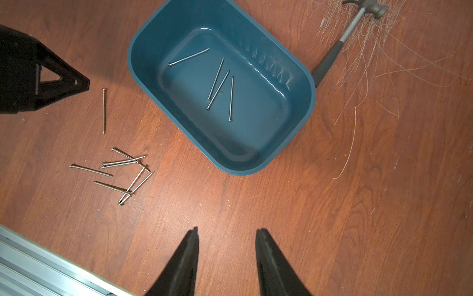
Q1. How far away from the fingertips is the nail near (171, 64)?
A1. 27.8 centimetres

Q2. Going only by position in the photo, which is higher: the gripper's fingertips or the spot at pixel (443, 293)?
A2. the gripper's fingertips

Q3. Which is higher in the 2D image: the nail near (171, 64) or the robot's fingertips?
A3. the nail near (171, 64)

